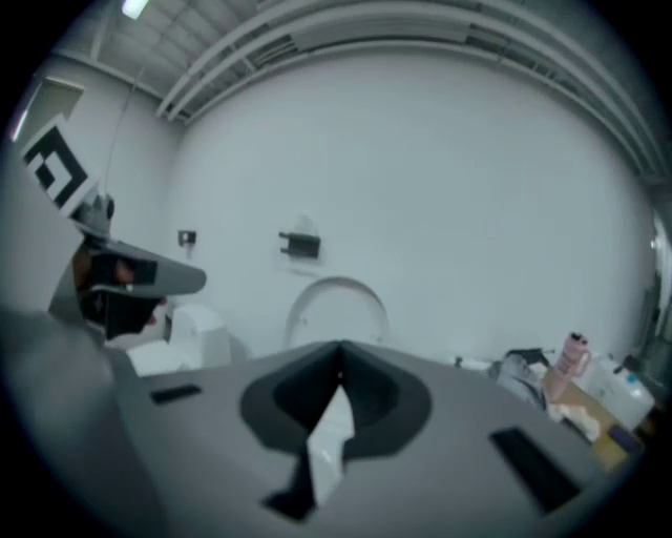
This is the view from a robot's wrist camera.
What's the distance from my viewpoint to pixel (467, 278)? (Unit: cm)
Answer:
55 cm
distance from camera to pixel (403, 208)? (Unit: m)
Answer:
0.62 m
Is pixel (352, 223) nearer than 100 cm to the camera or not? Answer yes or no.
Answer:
yes
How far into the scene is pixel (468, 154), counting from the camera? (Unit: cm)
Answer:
51 cm
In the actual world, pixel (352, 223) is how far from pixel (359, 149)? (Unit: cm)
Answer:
37 cm
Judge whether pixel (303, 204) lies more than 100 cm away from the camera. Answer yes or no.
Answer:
no
